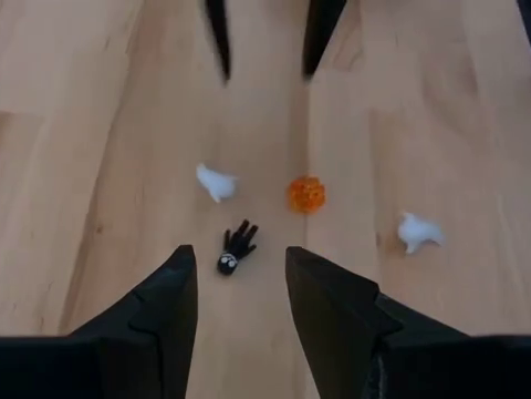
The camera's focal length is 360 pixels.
When passing the black spider at <239, 248> over to the white ghost at <418, 232>, does the object travel leftward in the photo?
Answer: no
Shove the white ghost at <418, 232> toward the orange pumpkin at <305, 193>: does it go left or right in this picture?
Answer: left
